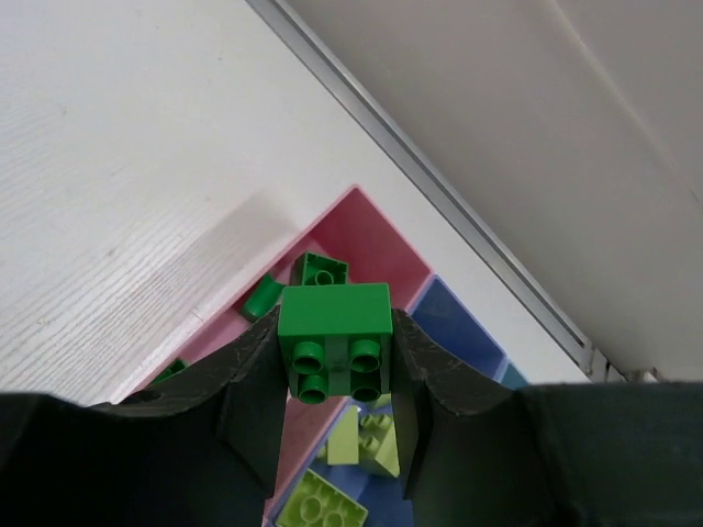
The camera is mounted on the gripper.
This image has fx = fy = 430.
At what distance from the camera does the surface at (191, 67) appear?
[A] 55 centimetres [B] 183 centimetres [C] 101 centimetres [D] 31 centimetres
D
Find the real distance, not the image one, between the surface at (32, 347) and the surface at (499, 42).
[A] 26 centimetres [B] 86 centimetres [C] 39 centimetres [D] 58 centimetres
C
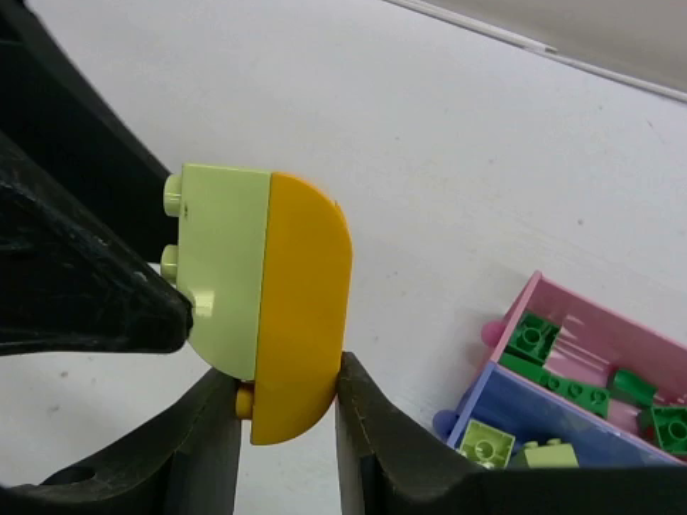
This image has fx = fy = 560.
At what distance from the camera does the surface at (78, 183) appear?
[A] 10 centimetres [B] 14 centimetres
B
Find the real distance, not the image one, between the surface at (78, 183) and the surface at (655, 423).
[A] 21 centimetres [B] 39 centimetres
B
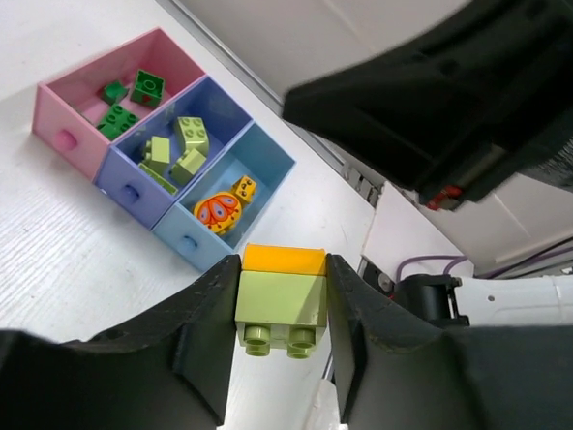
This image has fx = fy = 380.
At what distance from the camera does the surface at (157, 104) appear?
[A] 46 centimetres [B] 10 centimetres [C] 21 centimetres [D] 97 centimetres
A
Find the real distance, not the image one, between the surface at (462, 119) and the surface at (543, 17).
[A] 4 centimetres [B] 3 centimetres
A
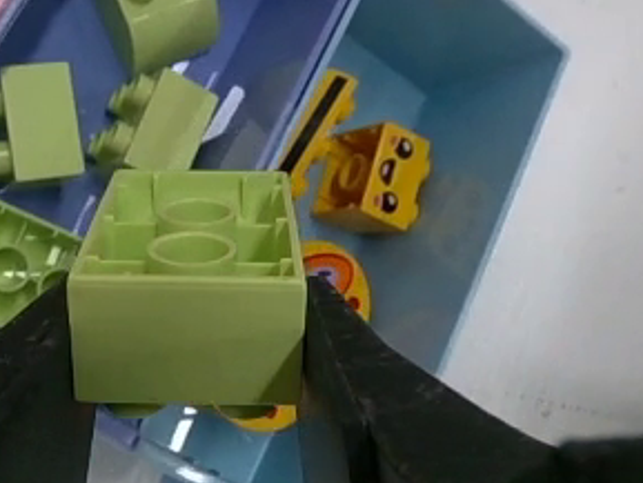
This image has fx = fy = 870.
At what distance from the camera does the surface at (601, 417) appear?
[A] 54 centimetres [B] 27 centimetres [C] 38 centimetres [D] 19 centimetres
C
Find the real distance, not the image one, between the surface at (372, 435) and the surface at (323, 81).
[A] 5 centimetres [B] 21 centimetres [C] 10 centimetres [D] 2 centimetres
B
